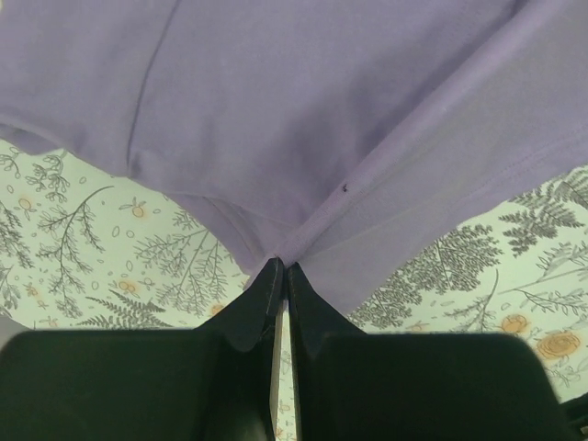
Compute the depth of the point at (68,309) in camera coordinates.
32.1 centimeters
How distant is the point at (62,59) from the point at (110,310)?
20.6 centimeters
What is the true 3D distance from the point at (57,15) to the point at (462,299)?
29.9 centimeters
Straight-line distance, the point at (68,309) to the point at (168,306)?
10.0 centimeters
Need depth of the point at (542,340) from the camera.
26.3 centimeters
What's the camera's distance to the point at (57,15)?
18.3 centimeters
